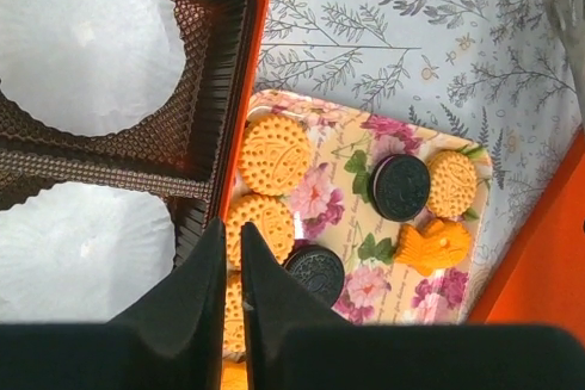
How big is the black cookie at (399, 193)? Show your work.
Real size ≈ 4.5 cm
Endpoints: (399, 155), (399, 221)
Size in the image = 221 - 155 = 66 px
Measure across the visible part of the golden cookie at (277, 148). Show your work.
Real size ≈ 4.7 cm
Endpoints: (265, 195), (285, 117)
Size in the image = √((285 - 265)² + (195 - 117)²) = 81 px
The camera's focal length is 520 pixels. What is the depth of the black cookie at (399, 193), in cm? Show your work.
Distance = focal length · real size / size in the image = 520 · 4.5 / 66 = 35.5 cm
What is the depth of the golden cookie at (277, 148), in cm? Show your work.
Distance = focal length · real size / size in the image = 520 · 4.7 / 81 = 30.2 cm
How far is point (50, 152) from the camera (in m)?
0.233
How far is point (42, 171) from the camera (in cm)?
22.3
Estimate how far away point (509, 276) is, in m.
0.408
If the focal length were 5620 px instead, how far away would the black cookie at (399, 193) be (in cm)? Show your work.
Distance = focal length · real size / size in the image = 5620 · 4.5 / 66 = 383.2 cm
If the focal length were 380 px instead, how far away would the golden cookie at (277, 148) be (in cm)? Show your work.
Distance = focal length · real size / size in the image = 380 · 4.7 / 81 = 22.0 cm
